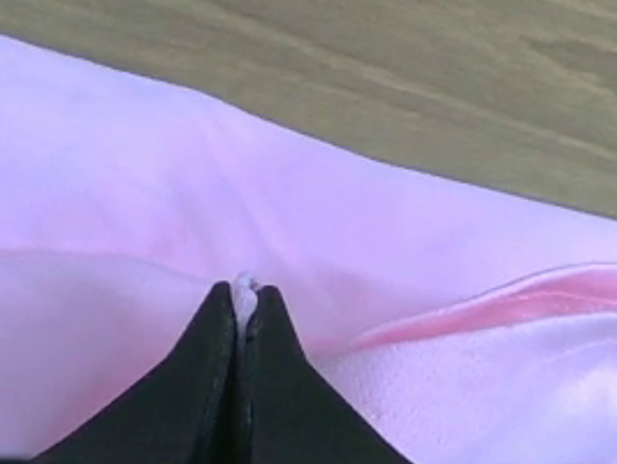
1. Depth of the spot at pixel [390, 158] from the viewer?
280 mm
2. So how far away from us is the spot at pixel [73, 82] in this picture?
233 mm
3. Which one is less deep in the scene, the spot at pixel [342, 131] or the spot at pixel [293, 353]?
The spot at pixel [293, 353]
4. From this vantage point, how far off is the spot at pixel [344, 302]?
245 mm
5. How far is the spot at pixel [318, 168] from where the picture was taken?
257 mm
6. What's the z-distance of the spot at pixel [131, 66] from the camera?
255 mm
